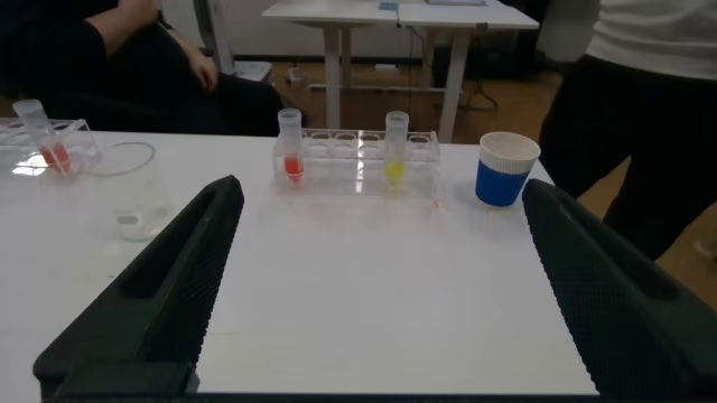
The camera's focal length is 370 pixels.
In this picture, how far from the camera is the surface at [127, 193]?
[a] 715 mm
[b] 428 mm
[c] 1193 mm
b
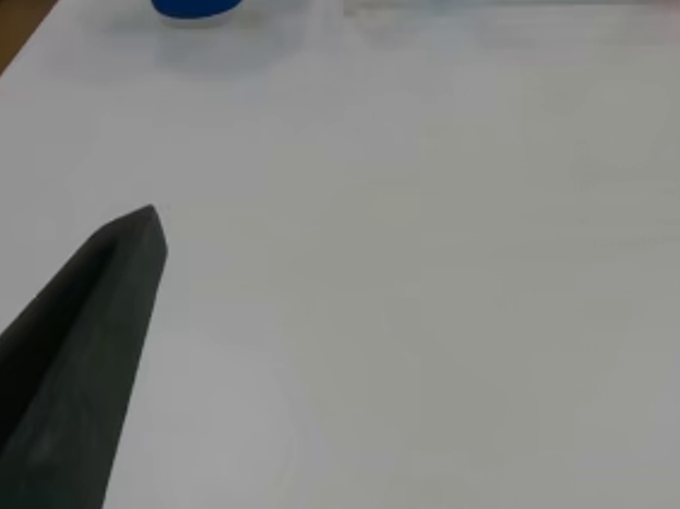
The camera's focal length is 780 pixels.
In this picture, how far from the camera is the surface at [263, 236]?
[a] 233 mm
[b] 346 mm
b
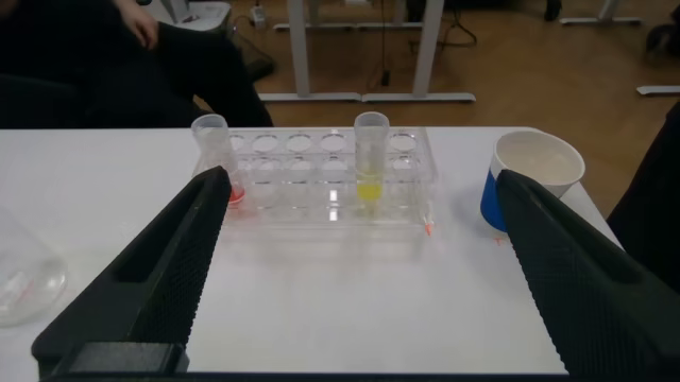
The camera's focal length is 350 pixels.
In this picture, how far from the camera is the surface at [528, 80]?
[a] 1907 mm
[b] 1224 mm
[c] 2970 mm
a
